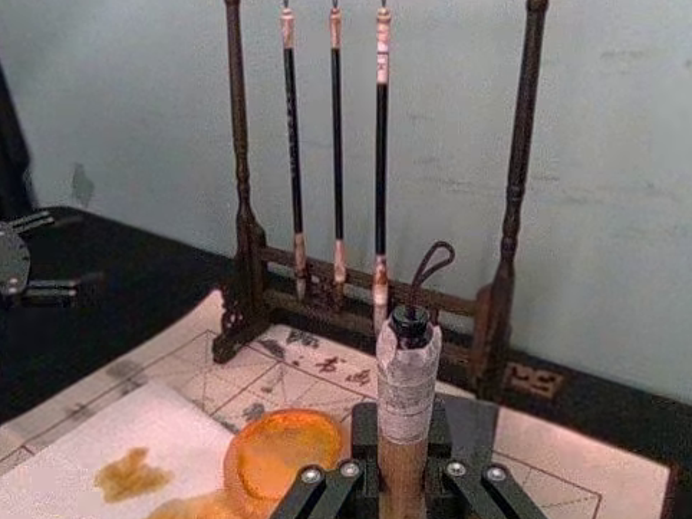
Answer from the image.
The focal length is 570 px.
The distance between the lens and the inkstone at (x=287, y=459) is 426 mm.
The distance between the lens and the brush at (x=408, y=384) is 124 mm.
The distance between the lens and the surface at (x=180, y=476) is 434 mm.
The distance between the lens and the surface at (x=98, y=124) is 840 mm.
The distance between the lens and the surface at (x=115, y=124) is 817 mm.
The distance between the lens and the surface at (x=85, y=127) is 863 mm.
